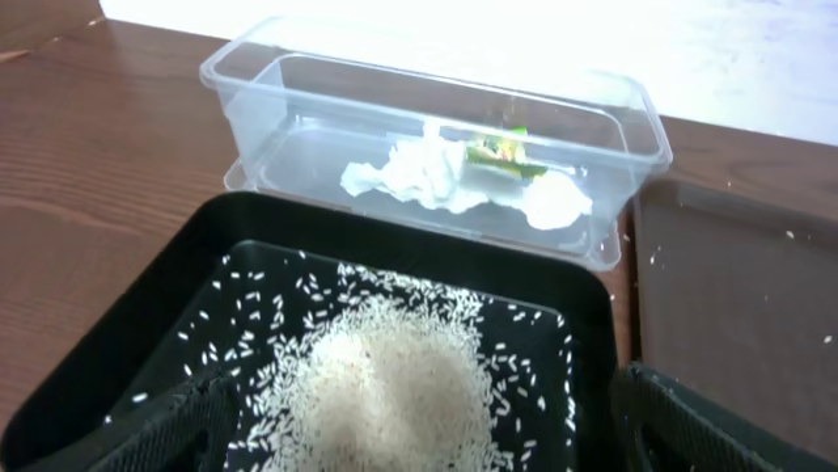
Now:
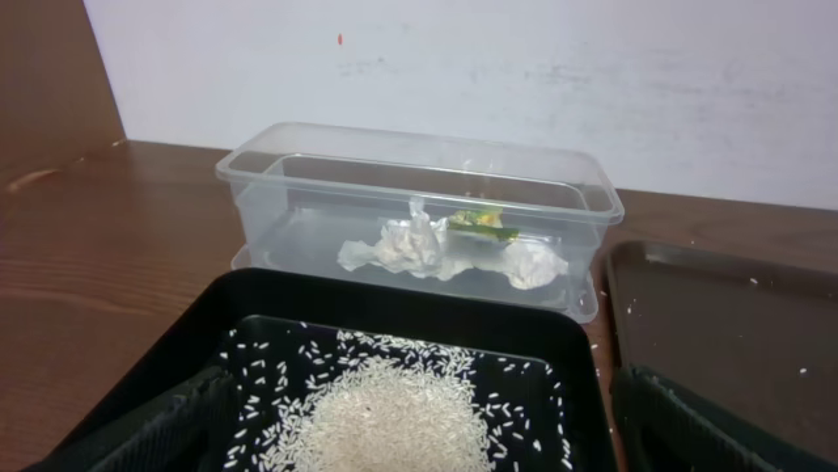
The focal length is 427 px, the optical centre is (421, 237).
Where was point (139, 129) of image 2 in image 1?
[117, 7]
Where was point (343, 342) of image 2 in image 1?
[344, 277]
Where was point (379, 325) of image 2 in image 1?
[383, 261]
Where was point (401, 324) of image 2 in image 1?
[407, 261]
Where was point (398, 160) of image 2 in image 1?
[413, 69]
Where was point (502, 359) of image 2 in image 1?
[512, 307]
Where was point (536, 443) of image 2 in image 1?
[540, 401]
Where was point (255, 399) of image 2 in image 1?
[250, 335]
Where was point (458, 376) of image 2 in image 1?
[465, 323]
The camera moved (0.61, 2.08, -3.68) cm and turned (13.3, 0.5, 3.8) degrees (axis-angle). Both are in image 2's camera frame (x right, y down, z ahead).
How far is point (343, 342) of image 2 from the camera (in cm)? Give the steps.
In image 1: (344, 277)
Lens distortion: small
Corrected for the turn = (344, 277) rotated by (-13.3, -0.5, -3.8) degrees = (342, 387)
Parallax in y = 387 − 342 = 45 px
Pixels from centre = 387 − 237 = 150 px
Depth = (focal length × move down − pixels from centre × move ahead) ÷ parallax = (427 × 2.08 − 150 × (-3.68)) ÷ 45 = (888.16 − (-552)) ÷ 45 = 1440.16 ÷ 45 = 32.0 cm
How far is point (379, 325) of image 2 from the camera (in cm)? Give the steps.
In image 1: (383, 261)
Lens distortion: small
Corrected for the turn = (383, 261) rotated by (-13.3, -0.5, -3.8) degrees = (383, 366)
Parallax in y = 366 − 325 = 41 px
Pixels from centre = 366 − 237 = 129 px
Depth = (focal length × move down − pixels from centre × move ahead) ÷ parallax = (427 × 2.08 − 129 × (-3.68)) ÷ 41 = (888.16 − (-474.72)) ÷ 41 = 1362.88 ÷ 41 = 33.2 cm
